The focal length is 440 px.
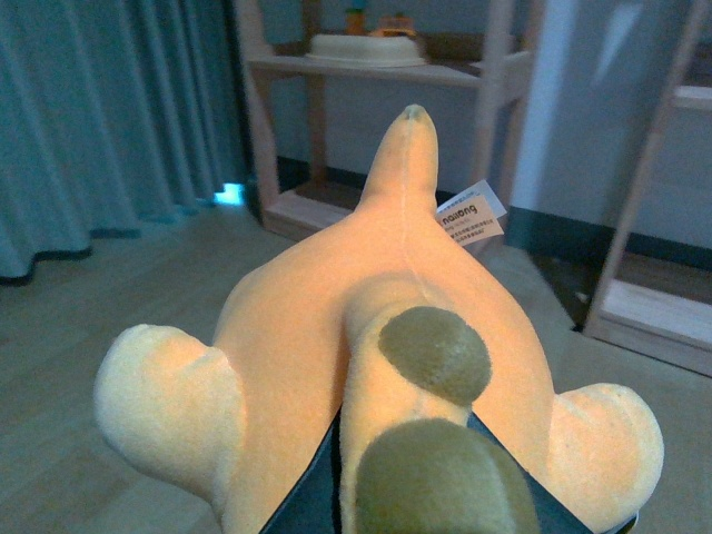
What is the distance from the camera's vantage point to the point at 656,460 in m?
0.149

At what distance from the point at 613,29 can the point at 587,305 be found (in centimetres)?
60.5

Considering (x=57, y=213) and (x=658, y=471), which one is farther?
(x=57, y=213)

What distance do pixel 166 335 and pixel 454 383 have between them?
4.51 inches

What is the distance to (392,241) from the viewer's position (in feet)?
0.542

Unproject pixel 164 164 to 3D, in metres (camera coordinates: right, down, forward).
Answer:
(-0.585, -0.327, 1.343)

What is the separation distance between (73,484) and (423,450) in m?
0.790

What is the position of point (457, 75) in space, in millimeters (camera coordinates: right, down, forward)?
(197, -380, 853)

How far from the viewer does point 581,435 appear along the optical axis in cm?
14.3

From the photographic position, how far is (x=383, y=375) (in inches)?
2.81

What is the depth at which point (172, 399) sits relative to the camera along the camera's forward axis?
13.2 centimetres

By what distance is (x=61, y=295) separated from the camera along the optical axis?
1.042m

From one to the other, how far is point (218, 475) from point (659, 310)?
1011 millimetres

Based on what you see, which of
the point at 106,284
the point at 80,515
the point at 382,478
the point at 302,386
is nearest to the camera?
the point at 382,478

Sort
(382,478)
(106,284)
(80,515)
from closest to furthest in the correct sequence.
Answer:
(382,478) → (80,515) → (106,284)

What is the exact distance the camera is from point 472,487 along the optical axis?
56 millimetres

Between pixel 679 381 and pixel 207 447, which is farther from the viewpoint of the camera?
pixel 679 381

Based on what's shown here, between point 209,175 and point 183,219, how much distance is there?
178mm

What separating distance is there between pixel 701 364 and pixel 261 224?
43.63 inches

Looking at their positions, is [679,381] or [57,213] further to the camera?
[57,213]

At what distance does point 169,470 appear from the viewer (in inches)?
5.21

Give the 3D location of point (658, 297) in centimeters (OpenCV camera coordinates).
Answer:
(64.0, 5.6, 92.9)

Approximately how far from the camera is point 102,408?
13.9cm
